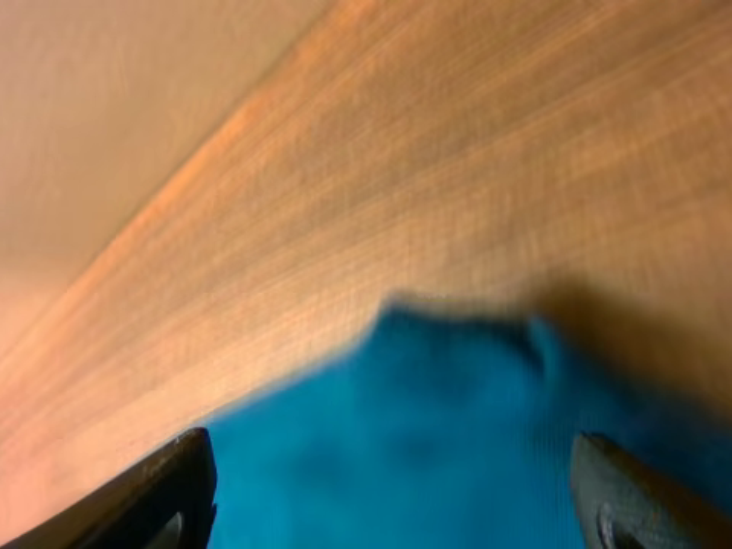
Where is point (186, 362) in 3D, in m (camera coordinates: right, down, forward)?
(-0.098, 0.048, 0.281)

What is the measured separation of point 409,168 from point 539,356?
0.087 metres

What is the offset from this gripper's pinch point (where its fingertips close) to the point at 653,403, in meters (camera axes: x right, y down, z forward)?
(0.065, -0.002, 0.024)

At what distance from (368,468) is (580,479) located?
10.3cm

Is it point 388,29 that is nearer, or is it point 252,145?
point 388,29

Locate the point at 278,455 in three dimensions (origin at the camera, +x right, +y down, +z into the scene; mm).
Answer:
(-37, 77, 214)

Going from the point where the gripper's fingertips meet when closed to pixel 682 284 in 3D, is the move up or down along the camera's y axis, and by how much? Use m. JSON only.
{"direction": "up", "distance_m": 0.032}

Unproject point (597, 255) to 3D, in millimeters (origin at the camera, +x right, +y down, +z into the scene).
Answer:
(65, -5, 134)

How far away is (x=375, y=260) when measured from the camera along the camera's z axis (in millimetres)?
193

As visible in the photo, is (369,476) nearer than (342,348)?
Yes

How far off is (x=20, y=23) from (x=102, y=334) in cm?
21.2

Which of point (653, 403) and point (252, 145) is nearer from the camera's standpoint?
point (653, 403)

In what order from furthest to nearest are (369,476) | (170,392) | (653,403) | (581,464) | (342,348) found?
(170,392)
(342,348)
(369,476)
(653,403)
(581,464)

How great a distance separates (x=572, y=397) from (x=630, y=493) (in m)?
0.066

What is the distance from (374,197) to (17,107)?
0.204m

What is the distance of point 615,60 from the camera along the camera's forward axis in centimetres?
13.9

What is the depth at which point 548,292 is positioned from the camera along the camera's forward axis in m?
0.143

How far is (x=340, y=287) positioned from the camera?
0.671 feet

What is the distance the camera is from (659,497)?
64 millimetres

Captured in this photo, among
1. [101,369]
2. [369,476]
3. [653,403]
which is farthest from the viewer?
[101,369]

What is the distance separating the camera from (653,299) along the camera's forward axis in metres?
0.122

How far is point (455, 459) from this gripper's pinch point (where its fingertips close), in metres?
0.068

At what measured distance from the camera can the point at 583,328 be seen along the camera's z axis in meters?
0.134

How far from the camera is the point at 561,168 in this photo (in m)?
0.146

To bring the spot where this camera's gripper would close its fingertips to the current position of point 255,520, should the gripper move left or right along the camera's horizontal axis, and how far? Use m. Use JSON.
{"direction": "left", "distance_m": 0.055}

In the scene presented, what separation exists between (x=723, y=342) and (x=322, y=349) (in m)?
0.141

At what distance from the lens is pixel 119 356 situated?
342mm
